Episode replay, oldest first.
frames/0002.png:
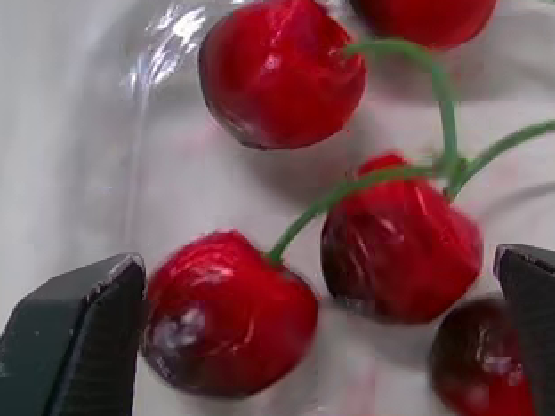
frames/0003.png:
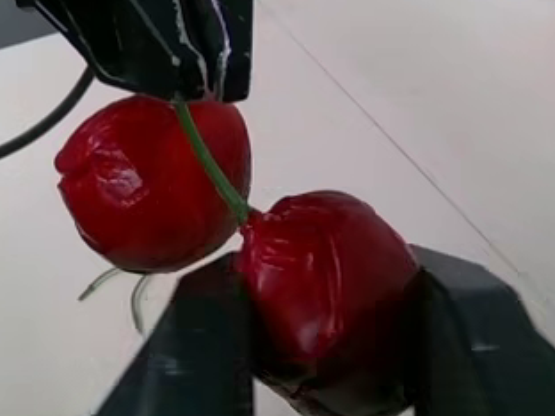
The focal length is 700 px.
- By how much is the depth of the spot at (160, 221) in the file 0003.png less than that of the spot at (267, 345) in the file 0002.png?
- 0.024 m
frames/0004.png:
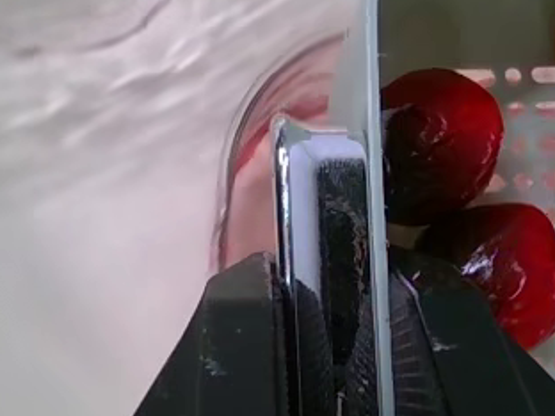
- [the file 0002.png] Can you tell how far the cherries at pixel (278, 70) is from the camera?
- 0.121 m
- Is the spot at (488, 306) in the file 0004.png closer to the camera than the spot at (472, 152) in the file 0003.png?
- yes
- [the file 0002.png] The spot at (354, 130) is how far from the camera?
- 0.149 m
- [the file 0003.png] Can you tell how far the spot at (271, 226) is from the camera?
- 0.087 m
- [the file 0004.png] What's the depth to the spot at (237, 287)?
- 0.078 m
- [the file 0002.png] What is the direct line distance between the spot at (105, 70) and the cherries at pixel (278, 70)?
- 0.052 m
